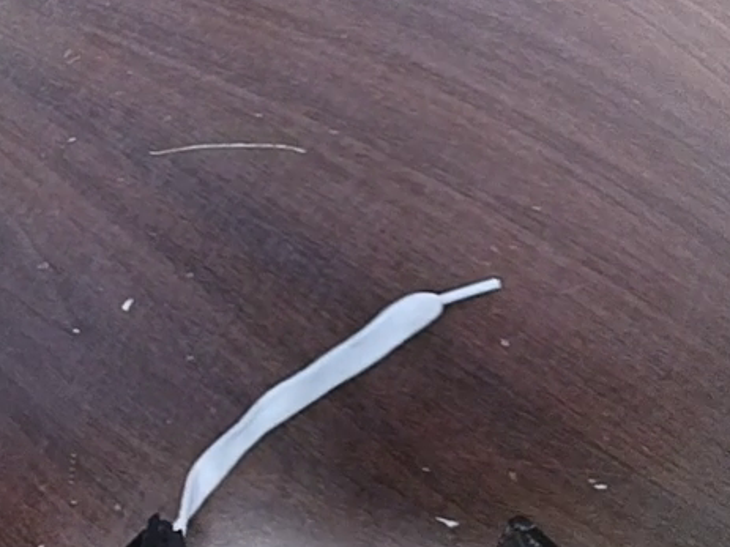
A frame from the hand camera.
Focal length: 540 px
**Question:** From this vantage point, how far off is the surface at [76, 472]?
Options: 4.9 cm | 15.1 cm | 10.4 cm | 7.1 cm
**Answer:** 15.1 cm

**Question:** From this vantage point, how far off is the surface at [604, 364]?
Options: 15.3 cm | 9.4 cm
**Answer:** 15.3 cm

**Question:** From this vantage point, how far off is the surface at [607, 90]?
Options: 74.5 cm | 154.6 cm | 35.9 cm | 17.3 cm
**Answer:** 17.3 cm

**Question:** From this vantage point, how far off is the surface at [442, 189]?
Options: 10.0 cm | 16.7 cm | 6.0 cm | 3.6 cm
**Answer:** 16.7 cm

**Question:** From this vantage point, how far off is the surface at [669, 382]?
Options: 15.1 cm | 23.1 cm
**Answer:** 15.1 cm

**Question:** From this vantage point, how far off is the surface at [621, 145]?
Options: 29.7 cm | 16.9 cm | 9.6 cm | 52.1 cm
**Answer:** 16.9 cm

